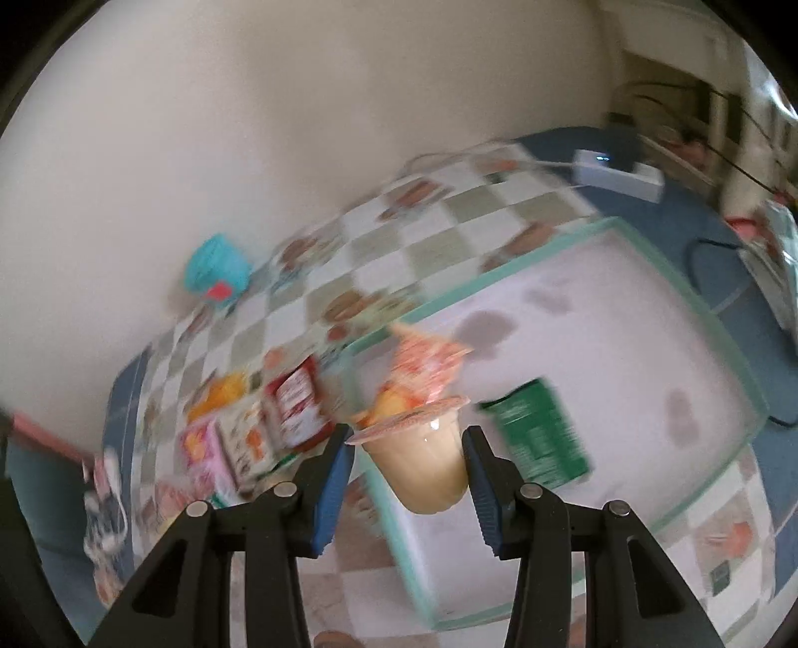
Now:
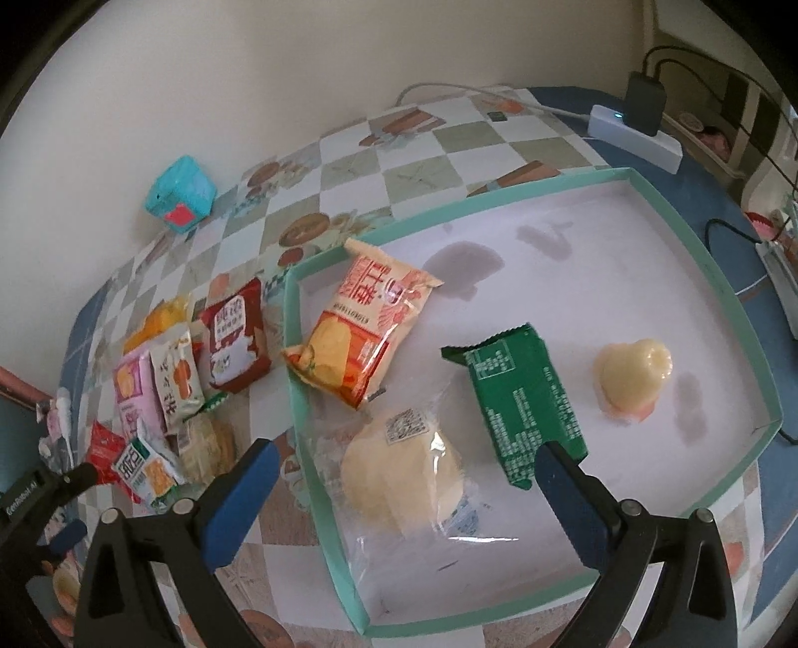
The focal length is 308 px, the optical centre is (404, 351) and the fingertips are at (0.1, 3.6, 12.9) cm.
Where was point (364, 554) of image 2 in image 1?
[430, 566]
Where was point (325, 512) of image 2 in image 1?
[397, 537]
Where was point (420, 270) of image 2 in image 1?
[452, 341]
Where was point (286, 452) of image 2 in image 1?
[357, 497]
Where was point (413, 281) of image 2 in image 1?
[449, 352]
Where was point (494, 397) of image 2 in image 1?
[517, 435]
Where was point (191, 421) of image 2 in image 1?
[267, 478]
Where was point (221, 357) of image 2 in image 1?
[292, 424]
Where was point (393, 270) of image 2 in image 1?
[432, 346]
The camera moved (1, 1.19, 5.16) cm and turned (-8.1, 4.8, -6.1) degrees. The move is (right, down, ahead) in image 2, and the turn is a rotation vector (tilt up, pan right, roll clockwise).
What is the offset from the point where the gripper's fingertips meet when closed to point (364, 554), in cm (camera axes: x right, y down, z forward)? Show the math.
Same point in image 1: (430, 566)
Lens distortion: too large to triangulate
Estimated depth ≈ 14.4 cm
Right of the camera ≈ -2.2 cm
Down from the camera ≈ 11.4 cm
Offset = (right, down, depth) − fingertips = (-2.2, 11.4, 14.4) − (0.1, 3.6, 12.9) = (-2.3, 7.8, 1.5) cm
Between the fingers? no
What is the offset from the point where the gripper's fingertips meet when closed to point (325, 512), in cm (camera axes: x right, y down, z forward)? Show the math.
Same point in image 1: (397, 537)
Lens distortion: too large to triangulate
Estimated depth ≈ 14.0 cm
Right of the camera ≈ -4.1 cm
Down from the camera ≈ 8.3 cm
Offset = (right, down, depth) − fingertips = (-4.1, 8.3, 14.0) − (0.1, 3.6, 12.9) = (-4.2, 4.7, 1.1) cm
Between the fingers? no
